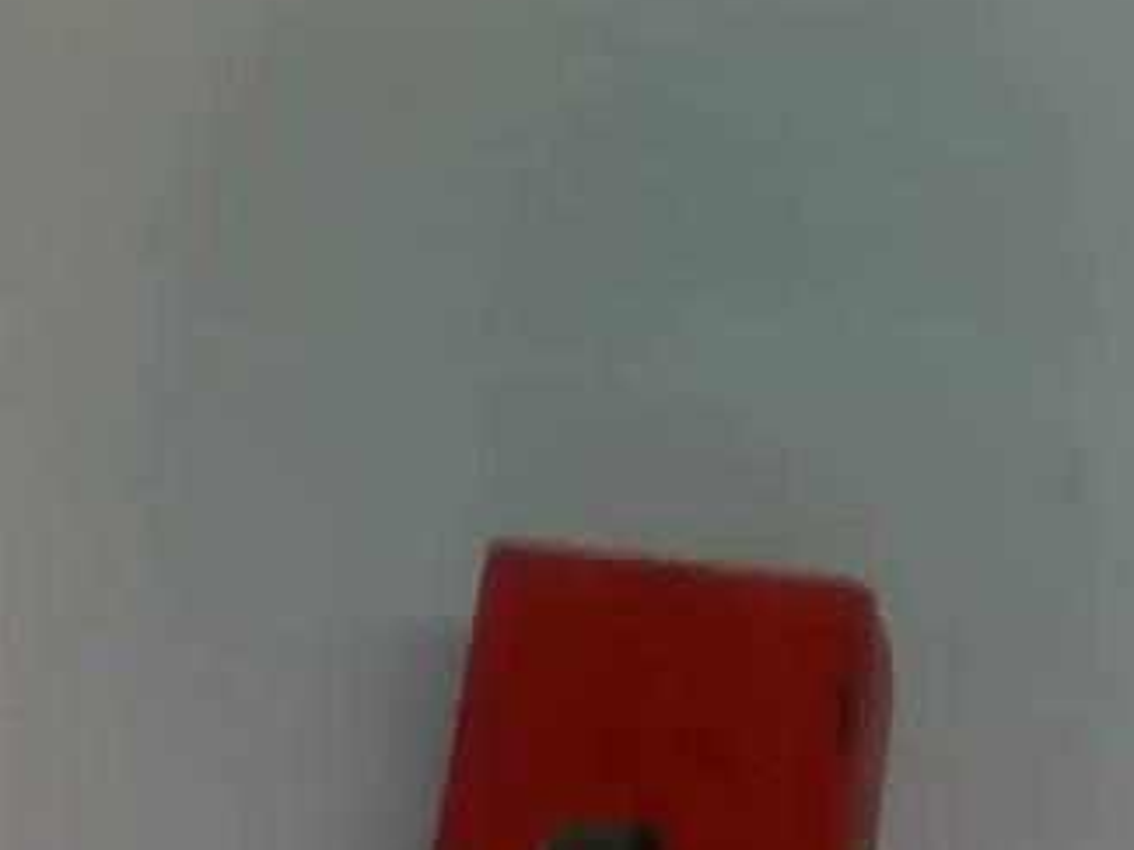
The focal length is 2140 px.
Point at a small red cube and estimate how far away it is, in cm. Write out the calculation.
Position in the image: (708, 704)
Endpoints: (450, 766), (875, 814)
Span in pixels = √((875 − 450)² + (814 − 766)²) = 428 px
Actual span ≈ 4.8 cm
Distance = focal length × actual span / span in pixels = 2140 × 4.8 / 428 = 24.0 cm
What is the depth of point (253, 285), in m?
0.32
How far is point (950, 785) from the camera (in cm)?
28.2
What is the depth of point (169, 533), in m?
0.31
